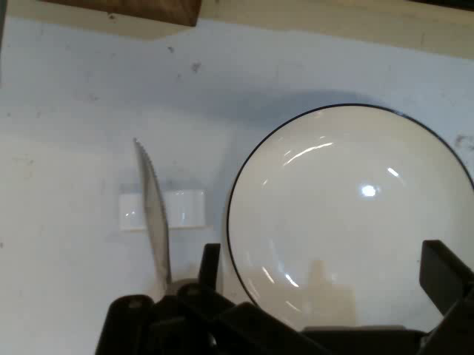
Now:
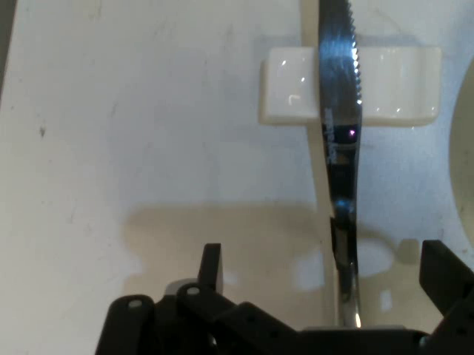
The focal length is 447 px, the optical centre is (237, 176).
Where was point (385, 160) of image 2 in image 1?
[189, 247]
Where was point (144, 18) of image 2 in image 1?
[56, 177]
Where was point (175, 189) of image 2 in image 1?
[77, 274]
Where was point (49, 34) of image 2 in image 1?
[3, 189]
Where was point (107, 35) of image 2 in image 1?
[35, 188]
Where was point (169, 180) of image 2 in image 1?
[73, 268]
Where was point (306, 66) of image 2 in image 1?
[140, 203]
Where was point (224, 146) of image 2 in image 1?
[103, 246]
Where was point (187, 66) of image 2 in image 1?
[80, 203]
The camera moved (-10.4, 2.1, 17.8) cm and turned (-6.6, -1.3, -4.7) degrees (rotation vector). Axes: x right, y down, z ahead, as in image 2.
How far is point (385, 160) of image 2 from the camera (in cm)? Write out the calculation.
Same point in image 1: (189, 247)
Lens distortion: small
Without the rotation = (189, 247) rotated by (6.6, 1.3, 4.7) degrees = (196, 191)
Parallax in x = 196 - 385 = -189 px
Pixels from centre = 196 - 237 = -41 px
Depth = (focal length * move right - pixels from centre * move ahead) / parallax = (447 * (-10.4) - (-41) * 17.8) / (-189) = (-4648.8 - (-729.8)) / (-189) = -3919 / (-189) = 20.7 cm
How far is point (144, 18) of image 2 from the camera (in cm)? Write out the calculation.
Same point in image 1: (56, 177)
Lens distortion: small
Without the rotation = (56, 177) rotated by (6.6, 1.3, 4.7) degrees = (69, 111)
Parallax in y = 111 - 18 = 93 px
Pixels from centre = 111 - 176 = -65 px
Depth = (focal length * move down - pixels from centre * move ahead) / parallax = (447 * 2.1 - (-65) * 17.8) / 93 = (938.7 - (-1157)) / 93 = 2095.7 / 93 = 22.5 cm
